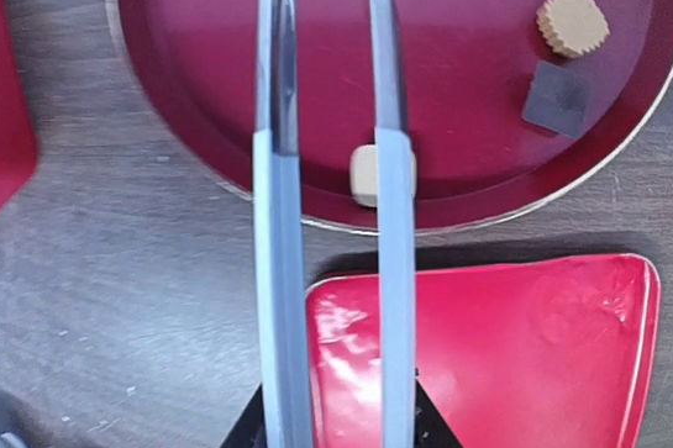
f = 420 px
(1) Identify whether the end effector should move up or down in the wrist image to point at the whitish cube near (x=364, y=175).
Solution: up
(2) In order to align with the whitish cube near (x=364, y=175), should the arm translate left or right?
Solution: right
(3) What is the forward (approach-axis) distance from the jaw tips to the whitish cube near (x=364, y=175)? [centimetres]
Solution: 10.3
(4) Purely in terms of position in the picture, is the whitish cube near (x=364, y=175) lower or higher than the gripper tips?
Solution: higher
